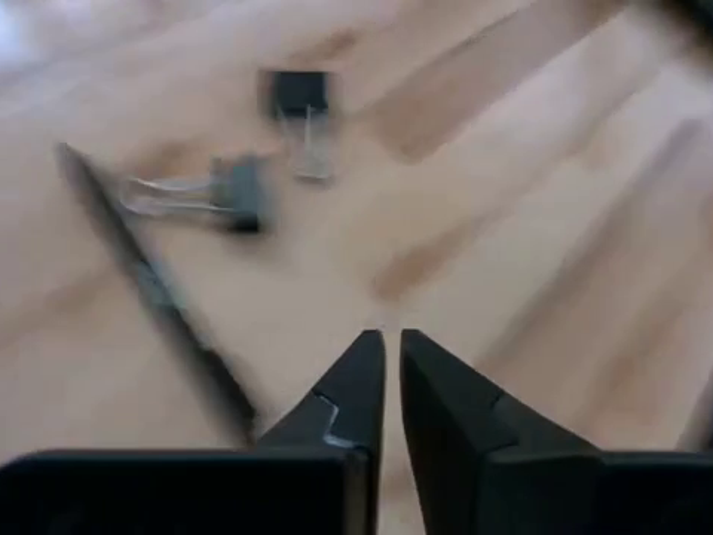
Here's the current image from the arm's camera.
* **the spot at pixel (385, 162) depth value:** 24.2 cm
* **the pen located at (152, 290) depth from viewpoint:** 18.8 cm
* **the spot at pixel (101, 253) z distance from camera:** 18.9 cm
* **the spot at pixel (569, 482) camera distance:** 4.0 cm
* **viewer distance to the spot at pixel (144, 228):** 19.8 cm
